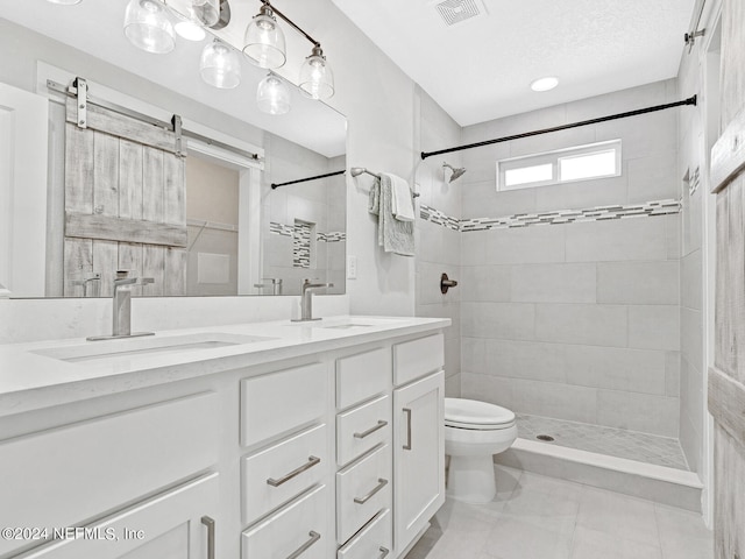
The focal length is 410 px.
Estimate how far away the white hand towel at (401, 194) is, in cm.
227.5
